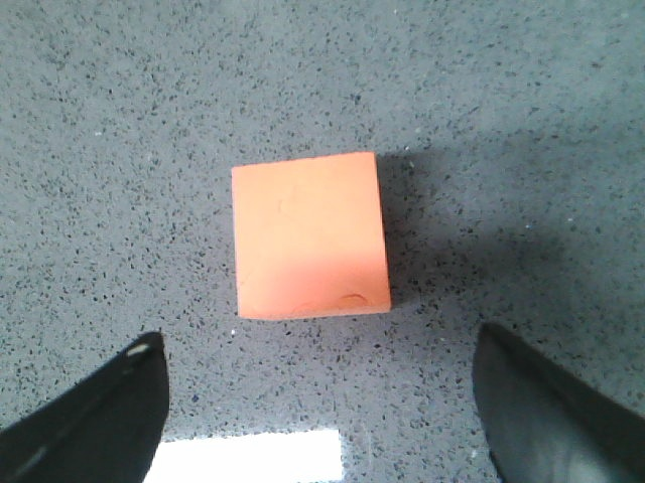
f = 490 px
What's the depth of pixel column 210, row 110 in this frame?
Answer:
I'd estimate 27.9 cm.
What's the depth of pixel column 574, row 181 in this frame?
Answer:
I'd estimate 24.7 cm.
What's the depth of pixel column 426, row 41 in this frame?
Answer:
I'd estimate 27.2 cm.
What's the depth of pixel column 109, row 246 in this frame?
Answer:
I'd estimate 27.1 cm.
What's the depth of pixel column 62, row 169 in this frame?
Answer:
I'd estimate 28.3 cm.
